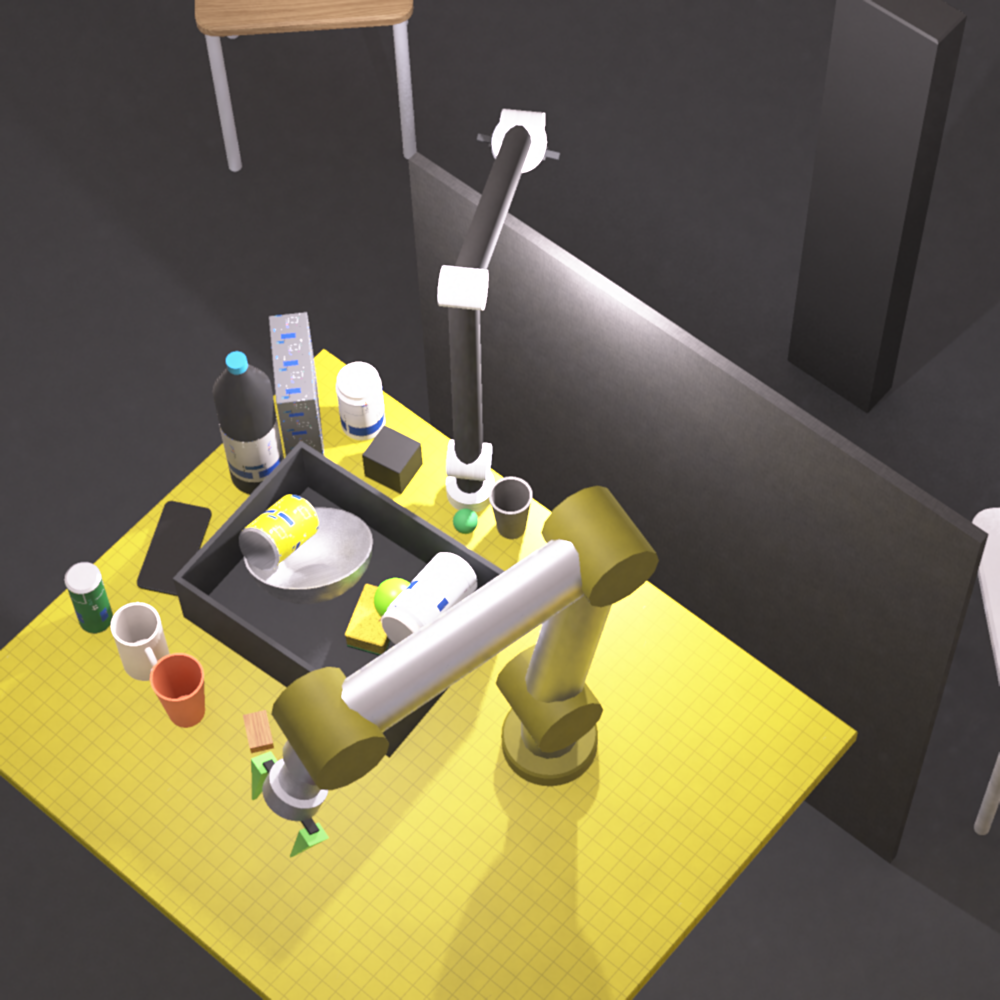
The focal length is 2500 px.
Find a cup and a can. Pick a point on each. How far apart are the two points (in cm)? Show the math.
Cup: at (511, 506), depth ≈ 387.4 cm
Can: at (89, 597), depth ≈ 370.2 cm
Offset in the image plane ≈ 64.0 cm
Depth offset = 387.4 - 370.2 = 17.2 cm
Straight-line distance = sqrt(offset in the image plane^2 + depth offset^2) = sqrt(64.0^2 + 17.2^2) = 66.3 cm
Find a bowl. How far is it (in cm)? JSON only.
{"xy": [321, 561], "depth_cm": 382.5}
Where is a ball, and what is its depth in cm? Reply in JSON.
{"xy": [465, 521], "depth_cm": 384.6}
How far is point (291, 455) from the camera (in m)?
3.82
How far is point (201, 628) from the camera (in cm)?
379.7
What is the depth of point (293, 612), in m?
3.81
